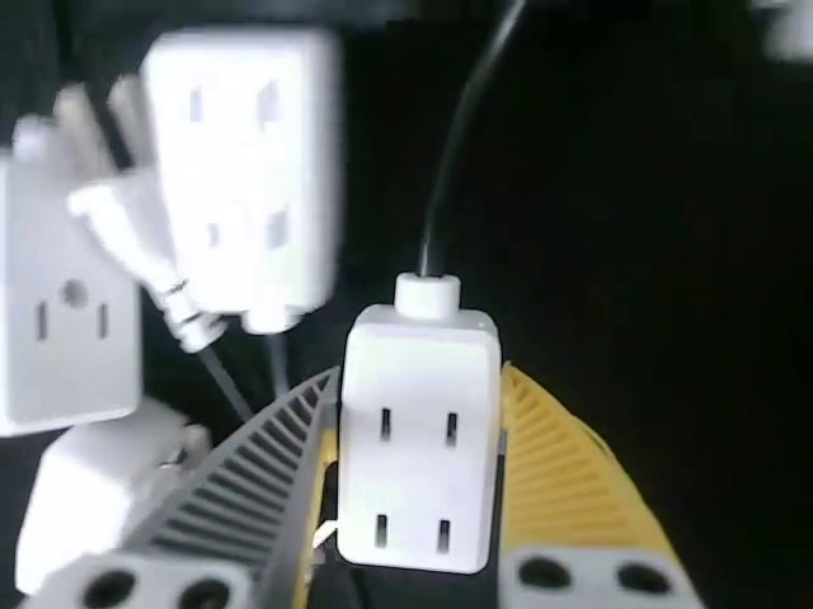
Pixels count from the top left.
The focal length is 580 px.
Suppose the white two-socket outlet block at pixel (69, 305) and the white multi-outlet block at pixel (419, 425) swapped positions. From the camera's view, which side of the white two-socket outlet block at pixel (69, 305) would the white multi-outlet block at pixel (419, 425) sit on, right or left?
left

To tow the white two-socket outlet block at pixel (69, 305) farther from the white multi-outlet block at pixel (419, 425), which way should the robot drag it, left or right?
left

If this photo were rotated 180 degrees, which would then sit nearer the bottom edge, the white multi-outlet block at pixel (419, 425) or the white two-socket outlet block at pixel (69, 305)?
the white two-socket outlet block

